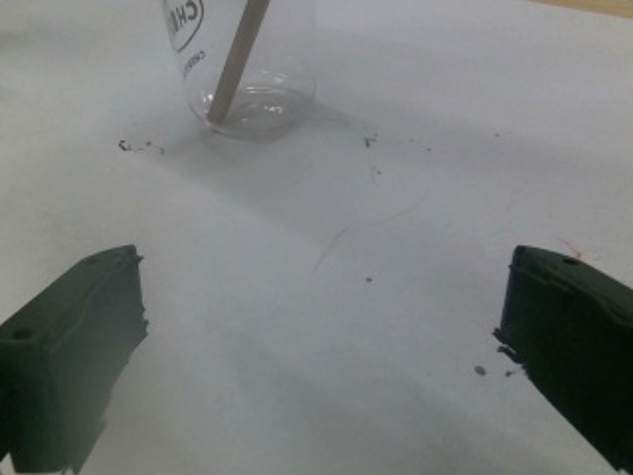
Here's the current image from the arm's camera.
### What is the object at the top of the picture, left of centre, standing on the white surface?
A clear cup-like container

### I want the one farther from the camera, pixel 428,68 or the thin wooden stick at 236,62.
pixel 428,68

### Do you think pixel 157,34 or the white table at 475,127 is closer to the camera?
white table at 475,127

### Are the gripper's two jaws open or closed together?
Open, with a gap between them.

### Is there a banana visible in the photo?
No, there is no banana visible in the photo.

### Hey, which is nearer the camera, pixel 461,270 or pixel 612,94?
pixel 461,270

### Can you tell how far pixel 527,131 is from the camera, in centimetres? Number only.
24

